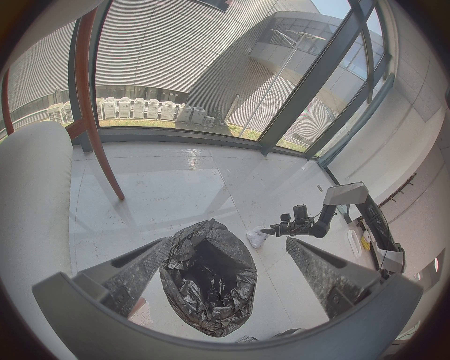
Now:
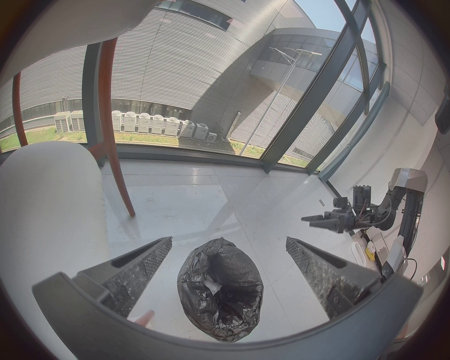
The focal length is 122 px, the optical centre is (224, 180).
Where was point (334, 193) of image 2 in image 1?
[332, 179]
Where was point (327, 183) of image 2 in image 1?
[325, 169]
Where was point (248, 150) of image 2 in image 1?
[246, 134]
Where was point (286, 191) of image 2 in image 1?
[284, 176]
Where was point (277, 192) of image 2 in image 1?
[275, 177]
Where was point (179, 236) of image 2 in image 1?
[171, 221]
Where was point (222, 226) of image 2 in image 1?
[217, 210]
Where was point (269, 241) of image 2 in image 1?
[265, 225]
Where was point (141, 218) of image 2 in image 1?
[130, 202]
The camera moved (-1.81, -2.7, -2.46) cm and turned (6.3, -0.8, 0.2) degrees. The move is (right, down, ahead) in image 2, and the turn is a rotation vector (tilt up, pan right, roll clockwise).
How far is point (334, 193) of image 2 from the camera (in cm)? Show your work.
In image 1: (332, 179)
Lens distortion: too large to triangulate
Estimated depth ~ 227.7 cm
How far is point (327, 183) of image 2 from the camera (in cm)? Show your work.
In image 1: (325, 169)
Lens distortion: too large to triangulate
Estimated depth ~ 242.2 cm
